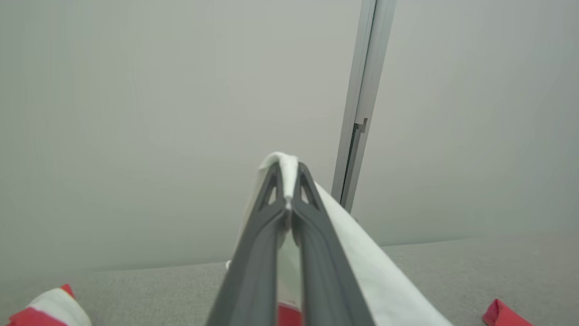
Please report the distance between the lens and the spot at [215, 191]. Measure in centimetres.
Answer: 57.5 centimeters, roughly.
Do you think the spot at [552, 178] or the spot at [179, 183] is closer to the camera?
Answer: The spot at [179, 183] is closer to the camera.
Give me the depth of the spot at [217, 28]. Measure in centimetres.
Answer: Estimated at 45.5 centimeters.
Can you estimate how far the spot at [552, 178] is from the spot at [215, 191]? Measure in centimetres.
Answer: It's about 97.9 centimeters.
how far away is the spot at [100, 28] from the camera in this shot
Measure in centimetres.
Answer: 42.4 centimeters.
Can you tell if the spot at [24, 233] is more than 100 centimeters away from the camera? (Y/N)
Answer: N.
Distance of the spot at [425, 119] from the lens? Measure in centimetres.
Answer: 59.4 centimeters.
Measure the straight-line distance from the spot at [179, 183] to the spot at [217, 28]. Measure in centimetres.
Answer: Around 32.0 centimeters, point to point.
